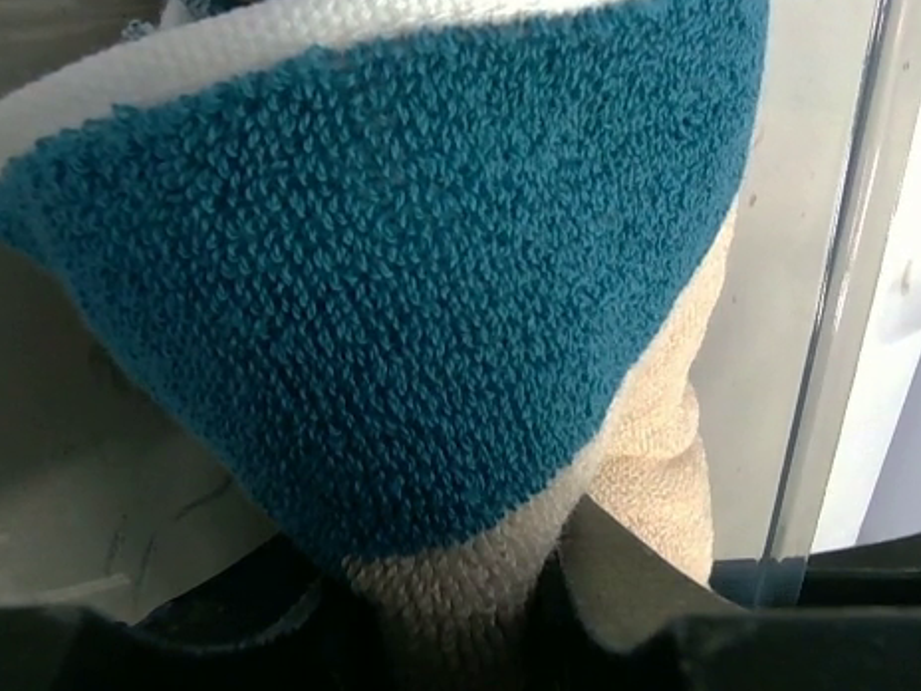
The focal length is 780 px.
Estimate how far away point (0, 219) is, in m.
0.067
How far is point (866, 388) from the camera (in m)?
0.634
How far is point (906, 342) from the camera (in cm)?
70.7
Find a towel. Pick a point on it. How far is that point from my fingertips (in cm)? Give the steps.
Where the fingertips would meet: at (470, 438), depth ≈ 14.8 cm
Towel: at (388, 219), depth ≈ 6.4 cm
Forward = object depth - fingertip depth = 6.4 - 14.8 = -8.4 cm
Right of the fingertips ≈ -0.2 cm
Down from the fingertips ≈ -3.2 cm
Total distance = √(forward² + right² + down²) = √((-8.4)² + (-0.2)² + (-3.2)²) = 9.0 cm
